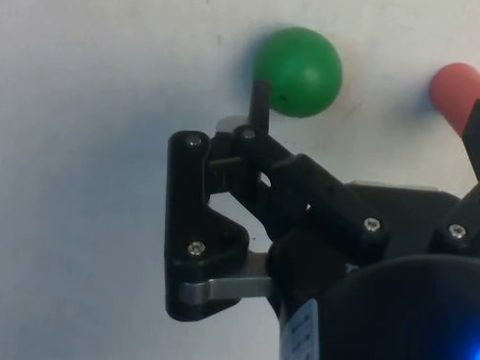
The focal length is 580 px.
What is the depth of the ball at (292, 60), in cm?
27.1
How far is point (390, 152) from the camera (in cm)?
34.1
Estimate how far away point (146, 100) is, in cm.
30.7
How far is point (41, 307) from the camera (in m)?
0.372
